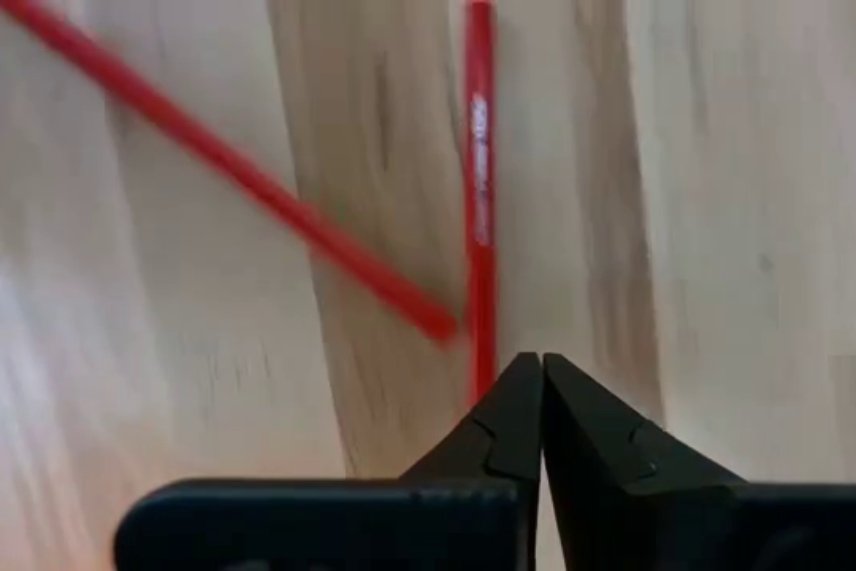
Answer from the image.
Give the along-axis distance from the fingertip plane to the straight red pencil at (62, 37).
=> approx. 3.8 centimeters
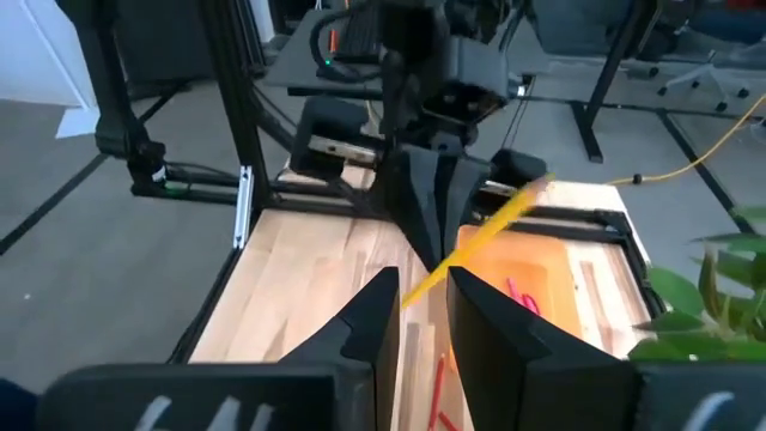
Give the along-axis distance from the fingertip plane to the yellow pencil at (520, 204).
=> approx. 14.9 centimeters
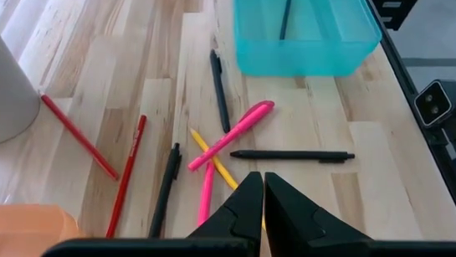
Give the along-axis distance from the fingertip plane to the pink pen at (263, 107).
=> approx. 23.6 centimeters
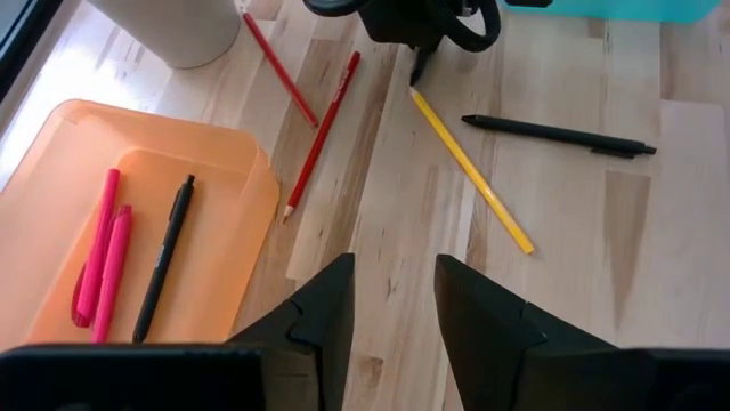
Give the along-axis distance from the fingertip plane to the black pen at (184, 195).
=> approx. 20.4 centimeters
